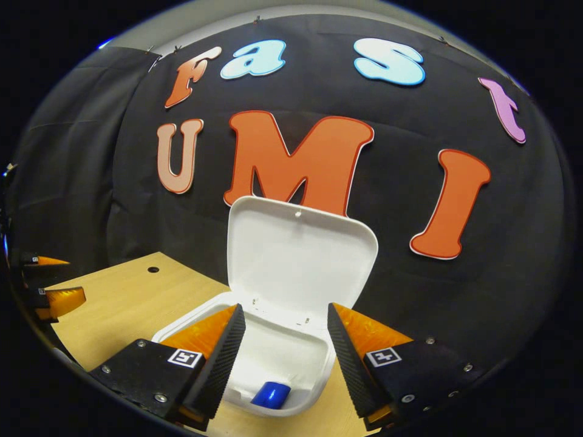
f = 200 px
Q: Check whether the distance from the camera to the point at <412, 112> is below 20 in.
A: Yep.
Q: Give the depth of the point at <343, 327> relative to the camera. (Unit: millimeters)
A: Roughly 105 mm.
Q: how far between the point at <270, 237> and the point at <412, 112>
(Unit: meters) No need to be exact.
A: Roughly 0.38 m.
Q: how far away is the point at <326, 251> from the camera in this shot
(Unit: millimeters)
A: Roughly 195 mm.
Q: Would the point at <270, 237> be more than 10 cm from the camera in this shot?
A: Yep.
